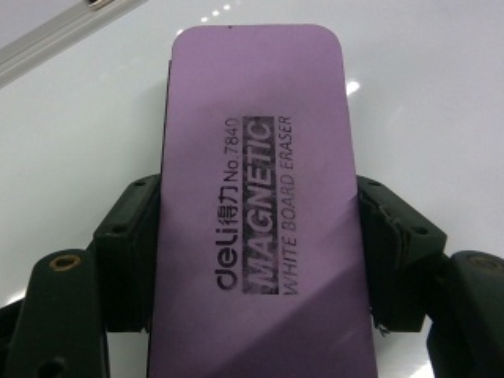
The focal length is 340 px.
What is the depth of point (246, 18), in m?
0.143
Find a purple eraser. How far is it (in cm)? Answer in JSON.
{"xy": [260, 311], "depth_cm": 7.3}
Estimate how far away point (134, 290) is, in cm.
6.9
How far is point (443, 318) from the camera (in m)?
0.062
